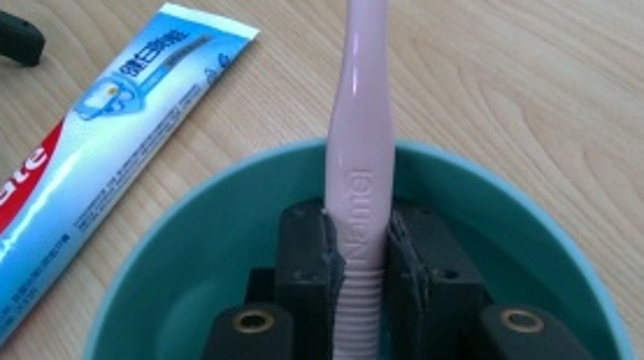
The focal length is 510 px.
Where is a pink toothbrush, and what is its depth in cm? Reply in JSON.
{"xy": [361, 128], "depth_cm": 9.3}
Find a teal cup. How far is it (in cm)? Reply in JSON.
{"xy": [180, 282], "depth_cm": 11.1}
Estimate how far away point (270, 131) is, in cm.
23.0
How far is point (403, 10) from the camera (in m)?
0.253
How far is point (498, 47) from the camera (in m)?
0.233
